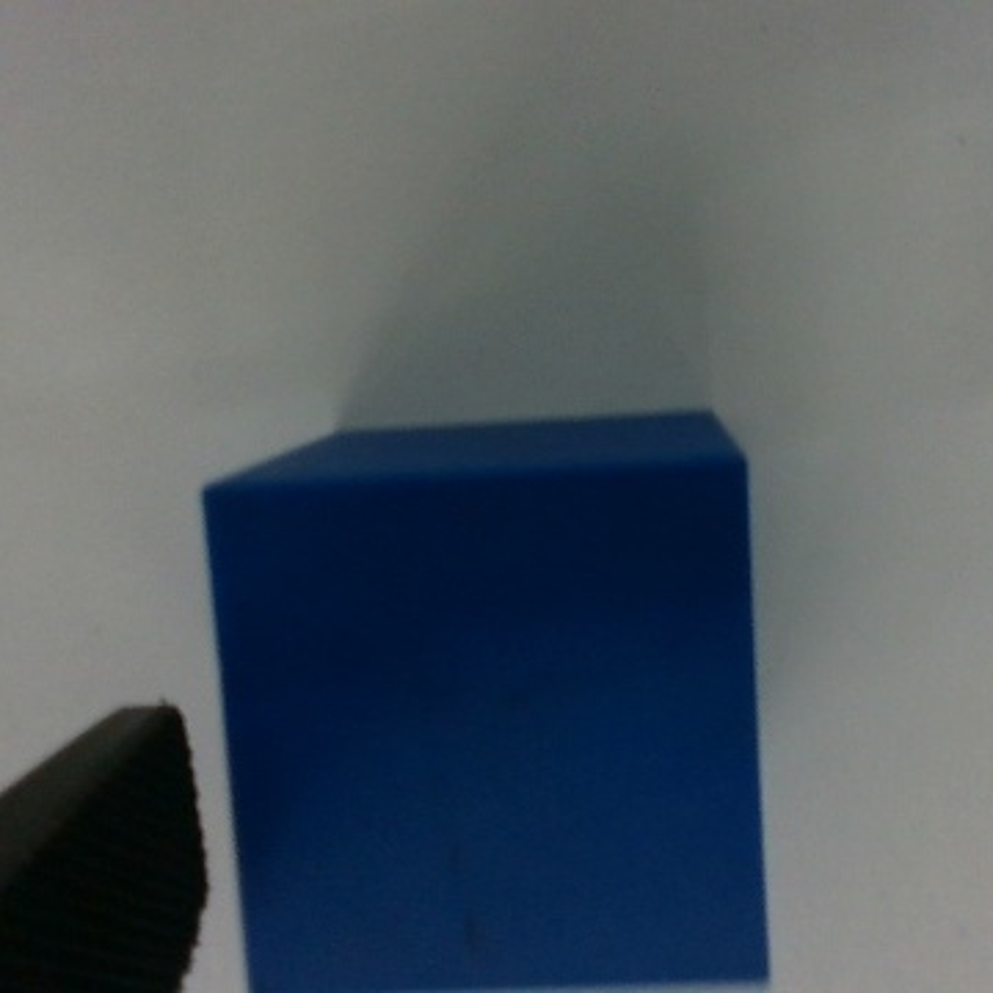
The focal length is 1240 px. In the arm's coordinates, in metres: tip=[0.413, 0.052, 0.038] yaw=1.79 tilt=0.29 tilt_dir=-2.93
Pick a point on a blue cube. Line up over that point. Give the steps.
Blue cube: pixel (484, 699)
Where the gripper would land: (629, 820)
Offset right in the picture: about -0.014 m
Offset up in the picture: about 0.013 m
Picture right, in the arm's axes = (cos(yaw), sin(yaw)) = (cos(1.79), sin(1.79)) = (-0.217, 0.976)
Picture up, in the arm's axes = (-sin(yaw), cos(yaw)) = (-0.976, -0.217)
Move = offset right * picture right + offset up * picture up = -0.014 * (-0.217, 0.976) + 0.013 * (-0.976, -0.217) = (-0.010, -0.016) m
New position = tip + move = (0.413, 0.052) + (-0.010, -0.016) = (0.403, 0.036) m
Distance to move = sqrt((-0.010)^2 + (-0.016)^2) = 0.019 m
Lined up before moving (within 0.02 m)? 0.019 < 0.02, so yes
